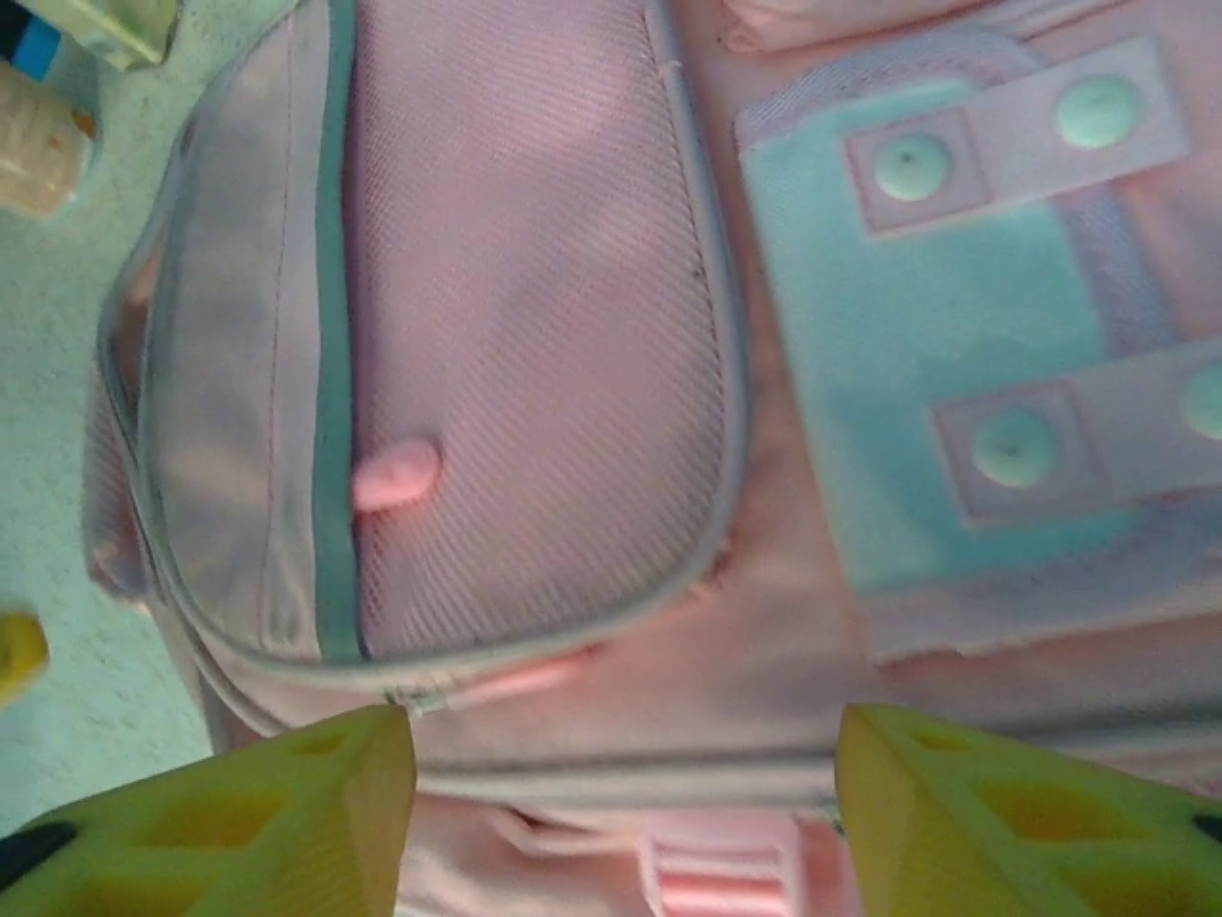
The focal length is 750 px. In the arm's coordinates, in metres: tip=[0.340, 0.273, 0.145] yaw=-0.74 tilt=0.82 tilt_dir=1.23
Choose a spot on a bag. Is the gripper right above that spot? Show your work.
Bag: pixel (533, 325)
Spot straight below the gripper: (733, 723)
Error right in the picture ≈ -0.038 m
Error up in the picture ≈ 0.085 m
Picture right, in the arm's axes = (cos(yaw), sin(yaw)) = (cos(-0.74), sin(-0.74)) = (0.738, -0.674)
Picture up, in the arm's axes = (-sin(yaw), cos(yaw)) = (0.674, 0.738)
Move = error right × picture right + error up × picture up = -0.038 × (0.738, -0.674) + 0.085 × (0.674, 0.738) = (0.029, 0.088) m
New position = tip + move = (0.340, 0.273) + (0.029, 0.088) = (0.369, 0.361) m
Distance to move = √(0.029² + 0.088²) = 0.093 m
Lined up (within 0.02 m)? 0.093 ≥ 0.02, so no
